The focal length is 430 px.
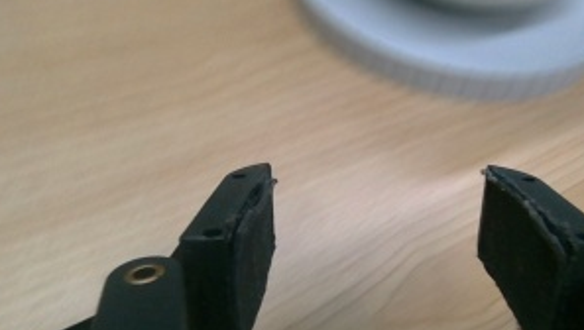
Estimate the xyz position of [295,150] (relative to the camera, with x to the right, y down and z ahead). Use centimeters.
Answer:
(0.2, -0.5, 15.5)

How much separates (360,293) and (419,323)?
19 mm

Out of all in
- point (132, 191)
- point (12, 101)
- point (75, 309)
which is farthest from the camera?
point (12, 101)

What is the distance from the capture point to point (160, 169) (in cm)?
14.9

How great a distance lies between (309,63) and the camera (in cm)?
18.1

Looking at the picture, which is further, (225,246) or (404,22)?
(404,22)

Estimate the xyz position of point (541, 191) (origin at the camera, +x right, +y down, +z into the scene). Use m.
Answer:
(0.049, 0.005, 0.079)

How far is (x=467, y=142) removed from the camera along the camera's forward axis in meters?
0.157

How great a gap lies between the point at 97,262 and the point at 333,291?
7.0cm

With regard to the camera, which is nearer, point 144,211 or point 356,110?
point 144,211

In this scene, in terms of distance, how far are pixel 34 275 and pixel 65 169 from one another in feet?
0.120

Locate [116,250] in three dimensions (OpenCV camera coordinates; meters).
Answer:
(-0.052, 0.026, 0.132)

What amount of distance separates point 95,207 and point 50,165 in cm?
2.4

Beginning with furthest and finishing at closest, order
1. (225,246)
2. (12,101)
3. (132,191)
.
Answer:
(12,101)
(132,191)
(225,246)

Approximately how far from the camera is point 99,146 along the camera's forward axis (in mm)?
154

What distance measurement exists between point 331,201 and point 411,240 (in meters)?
0.029

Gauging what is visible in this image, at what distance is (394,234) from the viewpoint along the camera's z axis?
135 millimetres

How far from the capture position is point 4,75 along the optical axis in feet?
0.564

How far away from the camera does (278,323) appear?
11.9 cm

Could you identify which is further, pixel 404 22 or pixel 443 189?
pixel 404 22

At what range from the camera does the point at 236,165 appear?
5.94 inches

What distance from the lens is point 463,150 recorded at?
15.5cm

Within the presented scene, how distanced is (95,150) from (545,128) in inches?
6.69
